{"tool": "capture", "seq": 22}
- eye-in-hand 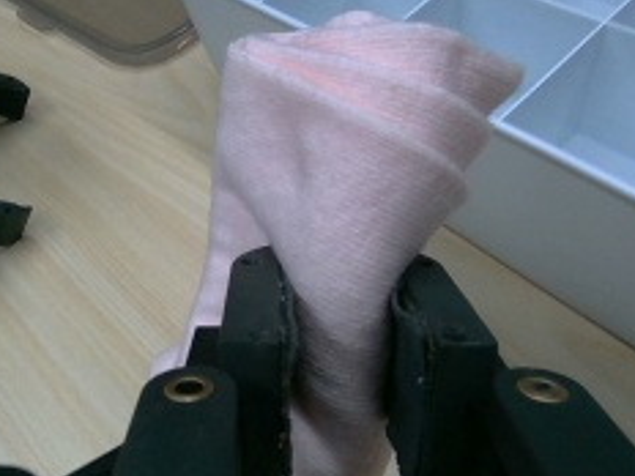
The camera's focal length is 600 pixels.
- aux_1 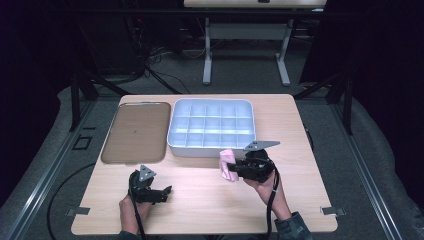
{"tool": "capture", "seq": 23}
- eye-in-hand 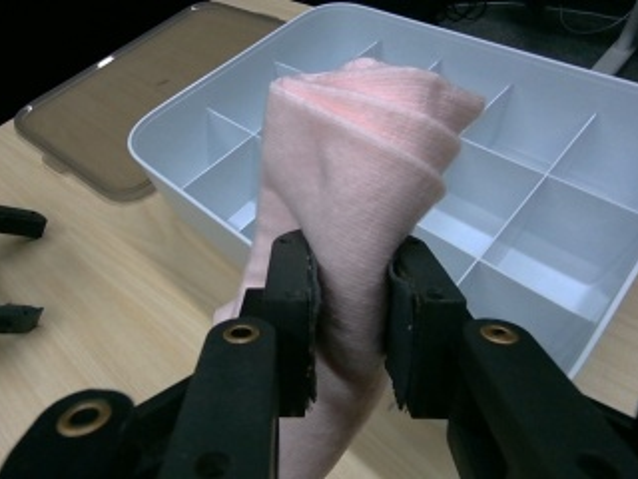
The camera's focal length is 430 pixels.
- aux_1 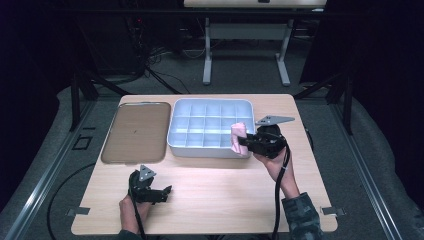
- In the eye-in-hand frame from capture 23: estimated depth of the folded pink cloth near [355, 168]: 3.2 inches
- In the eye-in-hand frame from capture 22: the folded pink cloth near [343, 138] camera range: 3.3 inches
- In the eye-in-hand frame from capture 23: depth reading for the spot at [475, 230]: 12.4 inches
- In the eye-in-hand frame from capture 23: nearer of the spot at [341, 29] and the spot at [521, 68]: the spot at [521, 68]
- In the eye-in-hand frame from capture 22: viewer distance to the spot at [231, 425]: 2.4 inches
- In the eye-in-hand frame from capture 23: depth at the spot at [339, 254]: 3.4 inches
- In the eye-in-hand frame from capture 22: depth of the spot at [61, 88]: 13.6 inches
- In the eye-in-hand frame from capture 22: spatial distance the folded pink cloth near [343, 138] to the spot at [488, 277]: 6.4 inches
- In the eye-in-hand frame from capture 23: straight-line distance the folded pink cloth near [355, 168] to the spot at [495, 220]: 10.4 inches
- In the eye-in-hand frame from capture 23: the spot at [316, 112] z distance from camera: 3.4 inches
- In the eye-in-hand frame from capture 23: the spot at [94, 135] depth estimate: 17.4 inches
